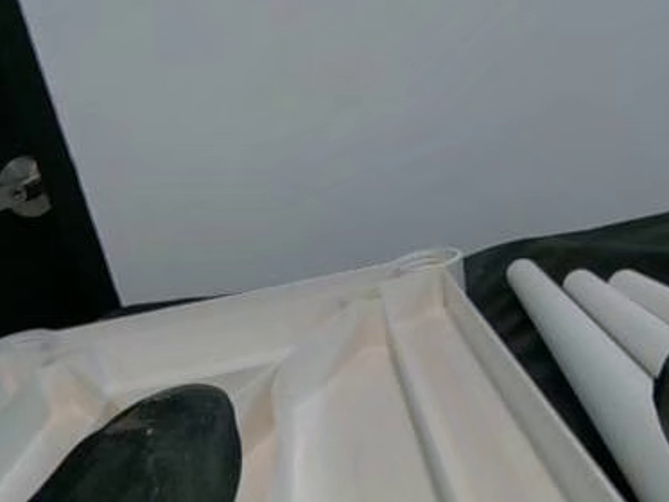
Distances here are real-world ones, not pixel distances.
> Estimate the distance that separates pixel <521, 305> and pixel <628, 372>. Answer in a sentence.
Pixel <521, 305> and pixel <628, 372> are 16.8 cm apart.
> Note to self: check how much farther pixel <47, 67> is from the camera than pixel <397, 458>. Answer in a sentence.
The depth of pixel <47, 67> exceeds that of pixel <397, 458> by 37.6 cm.
> farther from camera: pixel <628, 372> than pixel <345, 363>? (Y/N)
N.
> What is the distance between the camera and pixel <52, 420>? Answer in a sentence.
Pixel <52, 420> lies at roughly 44.3 cm from the camera.
> i need the depth for pixel <521, 305>
Answer in a sentence.
Measured from the camera, pixel <521, 305> is 49.7 cm away.
> Is the gap between the camera and pixel <63, 112> smaller than 200 cm? (Y/N)
Y.
> How far does pixel <47, 67> sit from pixel <52, 420>? Answer in a sentence.
The real-world distance between pixel <52, 420> and pixel <47, 67> is approximately 39.6 cm.
